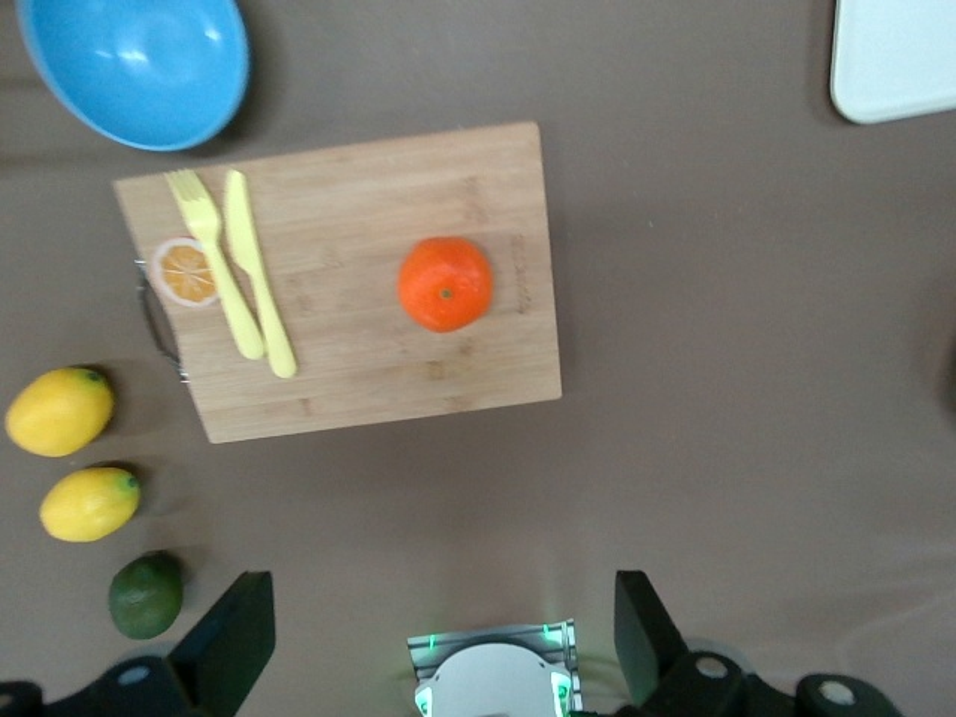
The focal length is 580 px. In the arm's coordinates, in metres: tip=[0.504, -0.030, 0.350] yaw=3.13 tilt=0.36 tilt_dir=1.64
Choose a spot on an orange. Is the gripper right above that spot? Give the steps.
Orange: at (445, 284)
Where the gripper would land: (454, 278)
Gap right in the picture ≈ -0.007 m
Gap up in the picture ≈ -0.004 m
Picture right, in the arm's axes = (cos(yaw), sin(yaw)) = (cos(3.13), sin(3.13)) = (-1.000, 0.012)
Picture up, in the arm's axes = (-sin(yaw), cos(yaw)) = (-0.012, -1.000)
Move = gap right × picture right + gap up × picture up = -0.007 × (-1.000, 0.012) + (-0.004) × (-0.012, -1.000) = (0.007, 0.004) m
New position = tip + move = (0.504, -0.030) + (0.007, 0.004) = (0.511, -0.026) m
Length of the move = √(0.007² + 0.004²) = 0.008 m
Lined up (within 0.02 m)? 0.008 < 0.02, so yes
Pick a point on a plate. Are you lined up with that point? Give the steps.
Plate: at (154, 73)
Where the gripper would land: (454, 278)
Gap right in the picture ≈ -0.211 m
Gap up in the picture ≈ 0.142 m
Picture right, in the arm's axes = (cos(yaw), sin(yaw)) = (cos(3.13), sin(3.13)) = (-1.000, 0.012)
Picture up, in the arm's axes = (-sin(yaw), cos(yaw)) = (-0.012, -1.000)
Move = gap right × picture right + gap up × picture up = -0.211 × (-1.000, 0.012) + 0.142 × (-0.012, -1.000) = (0.209, -0.145) m
New position = tip + move = (0.504, -0.030) + (0.209, -0.145) = (0.713, -0.175) m
Length of the move = √(0.209² + (-0.145)²) = 0.254 m
Lined up (within 0.02 m)? 0.254 ≥ 0.02, so no
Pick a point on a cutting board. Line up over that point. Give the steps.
Cutting board: at (339, 212)
Where the gripper would land: (454, 278)
Gap right in the picture ≈ -0.090 m
Gap up in the picture ≈ 0.039 m
Picture right, in the arm's axes = (cos(yaw), sin(yaw)) = (cos(3.13), sin(3.13)) = (-1.000, 0.012)
Picture up, in the arm's axes = (-sin(yaw), cos(yaw)) = (-0.012, -1.000)
Move = gap right × picture right + gap up × picture up = -0.090 × (-1.000, 0.012) + 0.039 × (-0.012, -1.000) = (0.090, -0.040) m
New position = tip + move = (0.504, -0.030) + (0.090, -0.040) = (0.594, -0.070) m
Length of the move = √(0.090² + (-0.040)²) = 0.098 m
Lined up to begin with (within 0.02 m)? 0.098 ≥ 0.02, so no
